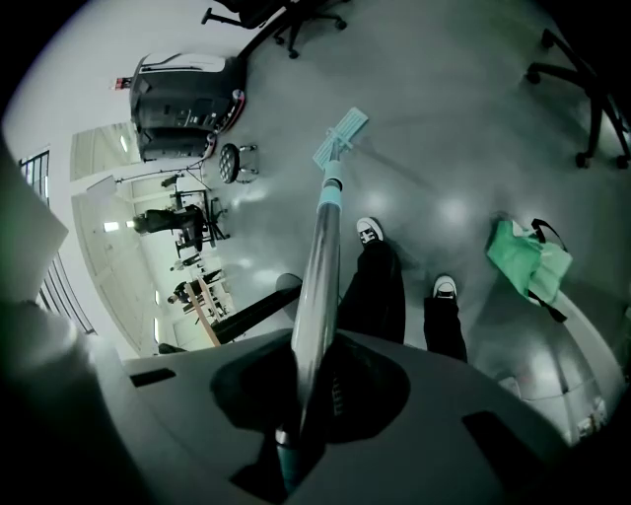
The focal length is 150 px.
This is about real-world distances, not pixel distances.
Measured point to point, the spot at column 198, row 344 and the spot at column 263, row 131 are 7.48 meters apart.
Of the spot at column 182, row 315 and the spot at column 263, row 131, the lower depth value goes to the spot at column 263, row 131.
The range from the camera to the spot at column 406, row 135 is 0.49 meters.
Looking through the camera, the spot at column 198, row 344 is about 4.63 meters away.
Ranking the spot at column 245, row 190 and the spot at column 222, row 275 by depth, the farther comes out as the spot at column 222, row 275.
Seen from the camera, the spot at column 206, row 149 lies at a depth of 1.57 meters.
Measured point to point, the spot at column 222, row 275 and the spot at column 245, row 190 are 2.42 meters apart.
